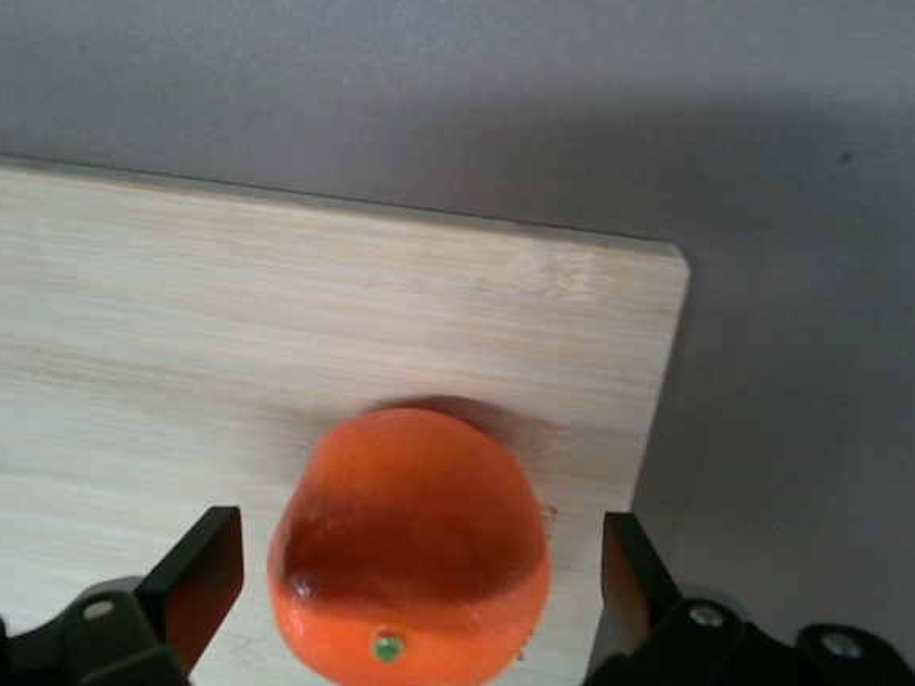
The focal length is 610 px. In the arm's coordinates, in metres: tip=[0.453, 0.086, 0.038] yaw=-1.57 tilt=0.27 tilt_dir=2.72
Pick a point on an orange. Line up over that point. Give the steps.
Orange: pixel (411, 552)
Spot straight below the gripper: (423, 545)
Gap right in the image ≈ 0.002 m
Gap up in the image ≈ 0.016 m
Image right, in the arm's axes = (cos(yaw), sin(yaw)) = (cos(-1.57), sin(-1.57)) = (0.001, -1.000)
Image up, in the arm's axes = (-sin(yaw), cos(yaw)) = (1.000, 0.001)
Move = gap right × image right + gap up × image up = 0.002 × (0.001, -1.000) + 0.016 × (1.000, 0.001) = (0.016, -0.002) m
Target = tip + move = (0.453, 0.086) + (0.016, -0.002) = (0.469, 0.084) m
Distance to move = √(0.016² + (-0.002)²) = 0.016 m
Lined up before moving (within 0.02 m)? 0.016 < 0.02, so yes
